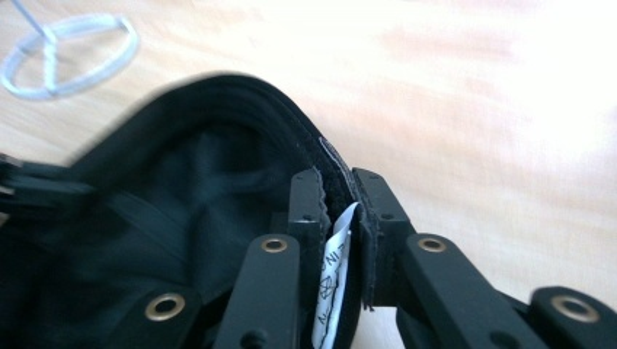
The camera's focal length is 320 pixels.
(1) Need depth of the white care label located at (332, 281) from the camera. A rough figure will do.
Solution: 8 cm
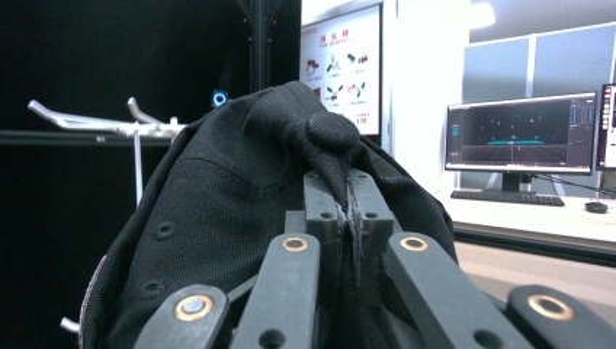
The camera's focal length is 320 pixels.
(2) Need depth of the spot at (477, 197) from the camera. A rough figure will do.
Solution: 145 cm
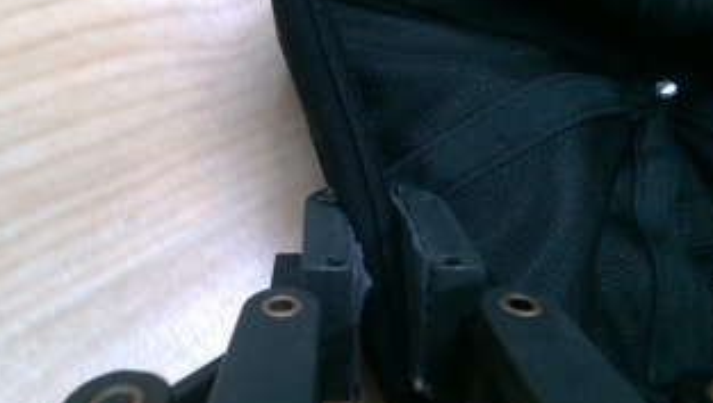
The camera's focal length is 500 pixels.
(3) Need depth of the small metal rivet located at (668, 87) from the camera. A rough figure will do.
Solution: 16 cm
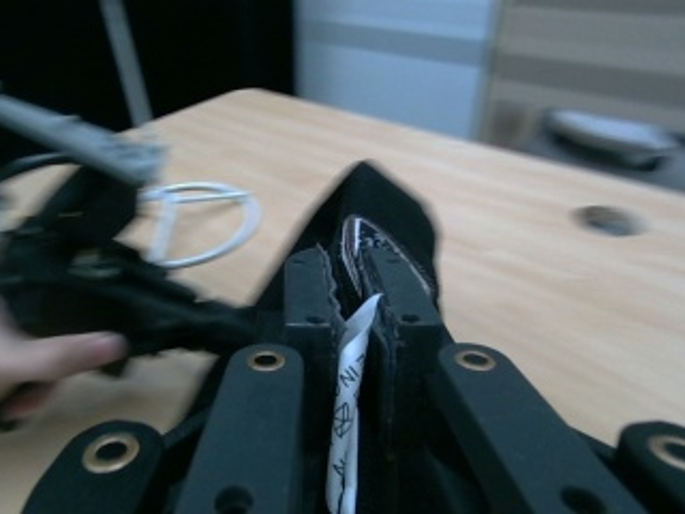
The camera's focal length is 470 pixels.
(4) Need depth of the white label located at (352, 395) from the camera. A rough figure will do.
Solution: 8 cm
